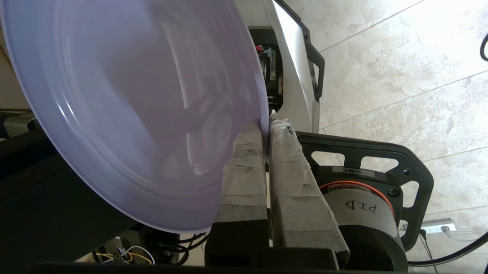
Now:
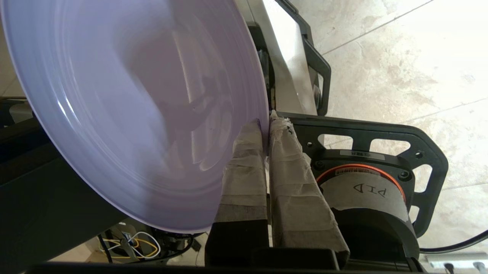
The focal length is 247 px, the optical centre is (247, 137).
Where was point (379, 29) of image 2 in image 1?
[360, 33]
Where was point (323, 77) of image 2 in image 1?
[319, 67]
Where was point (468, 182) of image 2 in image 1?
[433, 156]
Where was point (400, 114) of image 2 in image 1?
[378, 100]
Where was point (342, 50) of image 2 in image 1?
[333, 50]
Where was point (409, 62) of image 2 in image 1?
[383, 59]
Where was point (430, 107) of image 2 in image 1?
[401, 95]
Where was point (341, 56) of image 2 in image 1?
[332, 54]
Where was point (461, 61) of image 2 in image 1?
[421, 58]
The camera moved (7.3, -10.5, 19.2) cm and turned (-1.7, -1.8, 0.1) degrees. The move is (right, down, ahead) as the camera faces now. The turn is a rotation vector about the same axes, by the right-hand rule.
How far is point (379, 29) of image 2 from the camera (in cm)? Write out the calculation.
Match in image 1: (360, 33)
Lens distortion: small
With the camera's turn undone = (360, 33) rotated by (1.7, 1.8, -0.1) degrees = (371, 22)
Disparity in x = 371 - 379 = -8 px, too small to triangulate
Depth ≈ 68.3 cm
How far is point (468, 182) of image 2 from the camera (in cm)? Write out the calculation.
Match in image 1: (433, 156)
Lens distortion: small
With the camera's turn undone = (433, 156) rotated by (1.7, 1.8, -0.1) degrees = (445, 149)
Disparity in y = 149 - 182 = -33 px
Pixels from centre = 149 - 137 = 12 px
Depth = (focal length × move down - pixels from centre × move ahead) / disparity = (247 × (-10.5) - 12 × 19.2) / (-33) = (-2593.5 - 230.4) / (-33) = -2823.9 / (-33) = 85.6 cm
